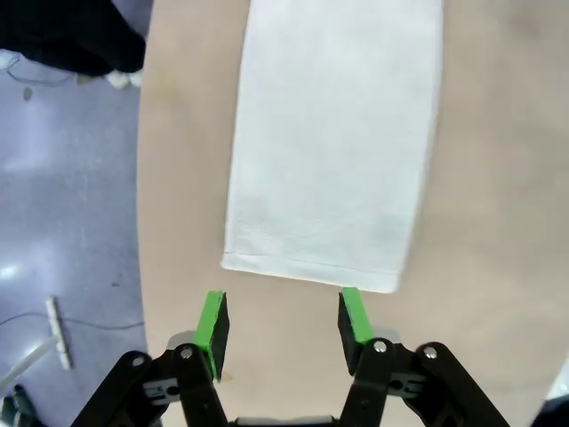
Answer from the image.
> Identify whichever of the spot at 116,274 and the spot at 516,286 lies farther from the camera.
The spot at 116,274
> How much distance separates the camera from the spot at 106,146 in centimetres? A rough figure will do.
Around 124cm
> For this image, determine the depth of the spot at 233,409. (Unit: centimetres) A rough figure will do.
Around 37cm
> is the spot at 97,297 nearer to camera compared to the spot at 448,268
No
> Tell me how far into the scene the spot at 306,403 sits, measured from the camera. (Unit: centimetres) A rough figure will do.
Around 36cm
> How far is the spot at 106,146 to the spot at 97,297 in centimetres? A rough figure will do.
Around 76cm
